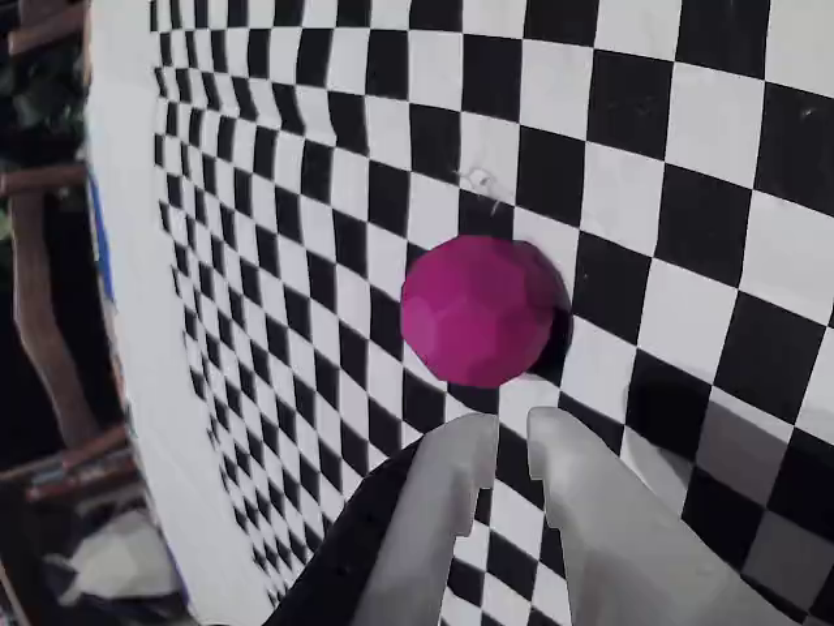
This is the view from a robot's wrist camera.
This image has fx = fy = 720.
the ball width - 1.5 inches
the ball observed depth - 5.7 inches
